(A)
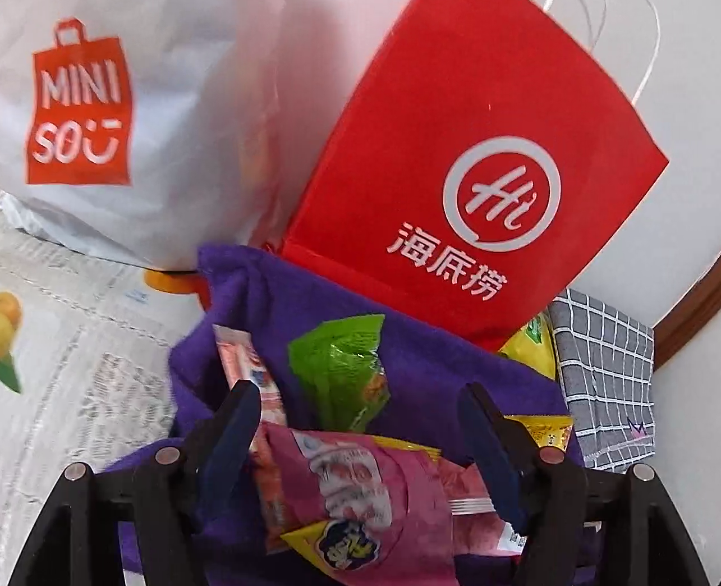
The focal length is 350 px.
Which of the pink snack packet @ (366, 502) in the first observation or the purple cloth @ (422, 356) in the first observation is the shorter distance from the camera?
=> pink snack packet
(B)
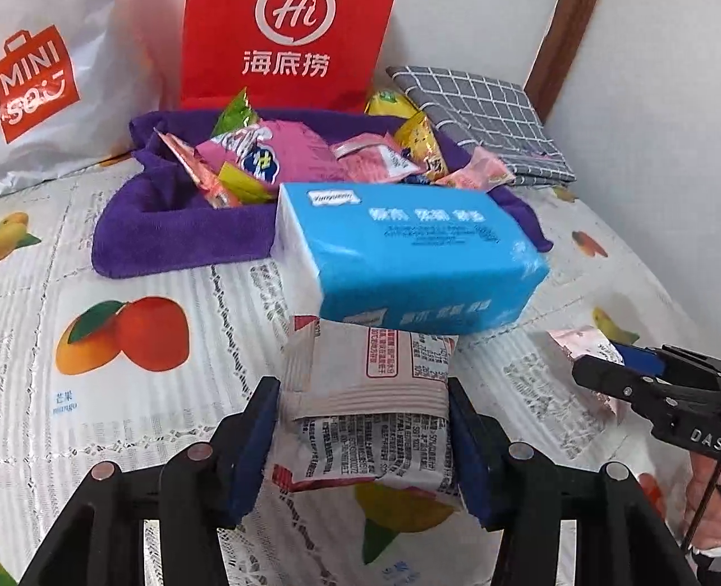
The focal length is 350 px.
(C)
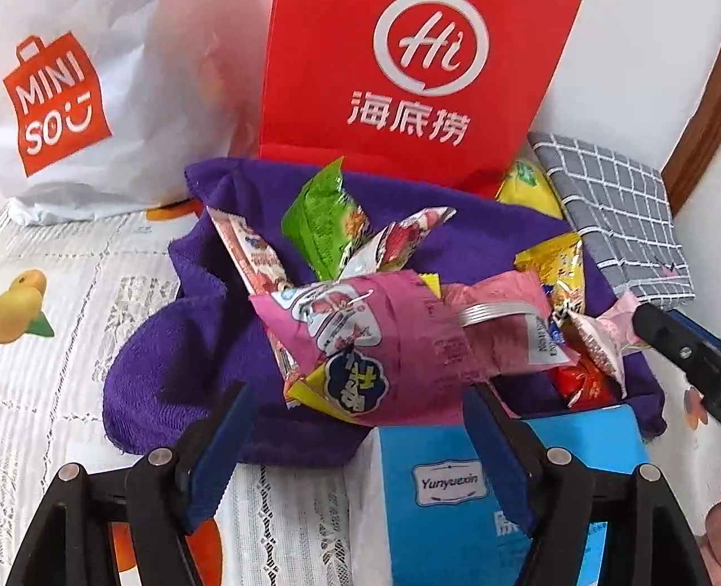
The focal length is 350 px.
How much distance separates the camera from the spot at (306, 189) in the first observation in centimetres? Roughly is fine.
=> 22
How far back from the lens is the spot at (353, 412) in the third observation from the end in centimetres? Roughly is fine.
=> 19
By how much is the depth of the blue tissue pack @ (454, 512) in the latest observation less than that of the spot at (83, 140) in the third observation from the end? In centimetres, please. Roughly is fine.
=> 4
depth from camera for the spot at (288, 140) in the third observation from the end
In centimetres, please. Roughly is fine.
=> 29
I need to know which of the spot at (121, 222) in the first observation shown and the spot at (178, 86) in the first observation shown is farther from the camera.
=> spot at (121, 222) in the first observation shown
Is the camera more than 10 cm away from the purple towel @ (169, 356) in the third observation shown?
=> yes
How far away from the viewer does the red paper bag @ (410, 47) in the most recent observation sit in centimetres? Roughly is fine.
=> 19
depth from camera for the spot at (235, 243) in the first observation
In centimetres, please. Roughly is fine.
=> 23
